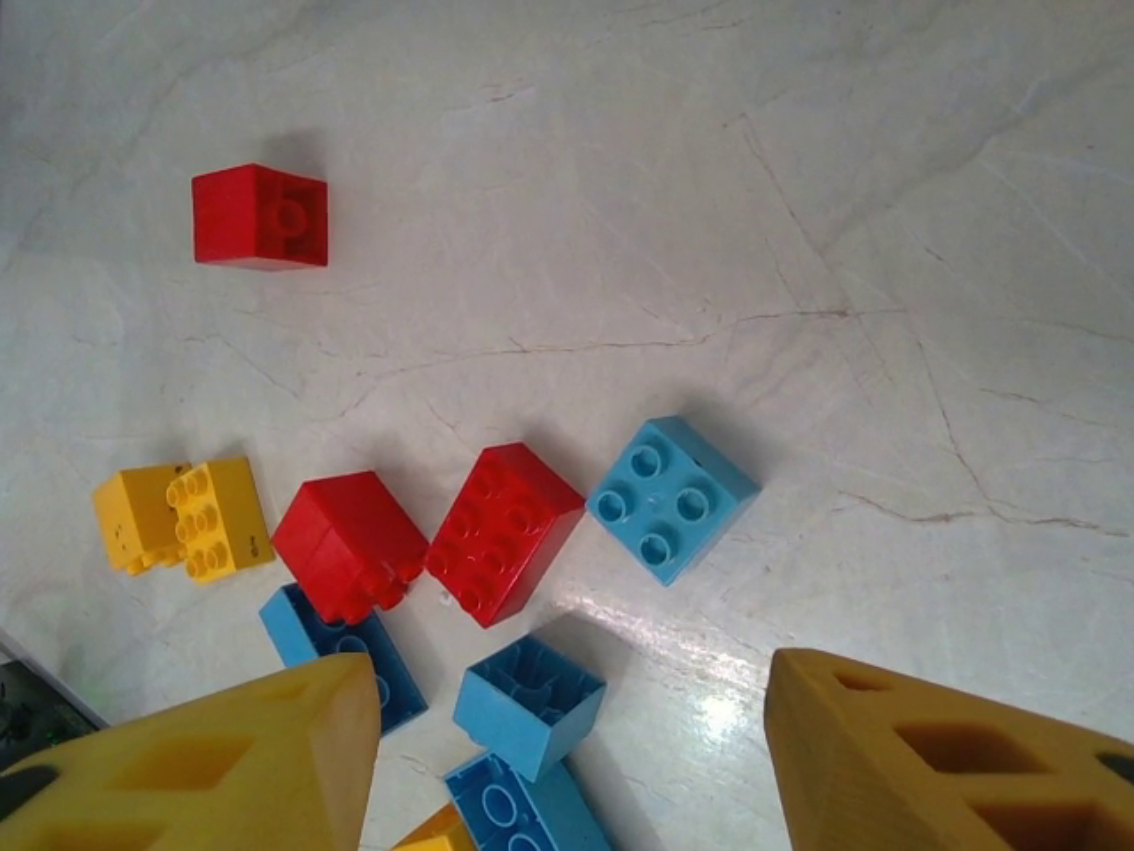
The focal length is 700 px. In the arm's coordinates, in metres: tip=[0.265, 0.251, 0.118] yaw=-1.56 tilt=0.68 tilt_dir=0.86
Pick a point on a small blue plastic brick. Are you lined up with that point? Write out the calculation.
Small blue plastic brick: pixel (525, 722)
Going straight down, the gripper lands at: (777, 547)
Error right in the image ≈ -0.063 m
Error up in the image ≈ -0.050 m
Image right, in the arm's axes = (cos(yaw), sin(yaw)) = (cos(-1.56), sin(-1.56)) = (0.011, -1.000)
Image up, in the arm's axes = (-sin(yaw), cos(yaw)) = (1.000, 0.011)
Move = error right · image right + error up · image up = -0.063 · (0.011, -1.000) + (-0.050) · (1.000, 0.011) = (-0.051, 0.062) m
Target = tip + move = (0.265, 0.251) + (-0.051, 0.062) = (0.214, 0.313) m
Length of the move = √((-0.051)² + 0.062²) = 0.080 m
Lined up (within 0.02 m)? 0.080 ≥ 0.02, so no
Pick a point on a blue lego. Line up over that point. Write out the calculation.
Blue lego: pixel (302, 637)
Going straight down, the gripper lands at: (777, 547)
Error right in the image ≈ -0.158 m
Error up in the image ≈ -0.042 m
Image right, in the arm's axes = (cos(yaw), sin(yaw)) = (cos(-1.56), sin(-1.56)) = (0.011, -1.000)
Image up, in the arm's axes = (-sin(yaw), cos(yaw)) = (1.000, 0.011)
Move = error right · image right + error up · image up = -0.158 · (0.011, -1.000) + (-0.042) · (1.000, 0.011) = (-0.044, 0.158) m
Target = tip + move = (0.265, 0.251) + (-0.044, 0.158) = (0.221, 0.409) m
Length of the move = √((-0.044)² + 0.158²) = 0.164 m
Already lined up (within 0.02 m)? 0.164 ≥ 0.02, so no
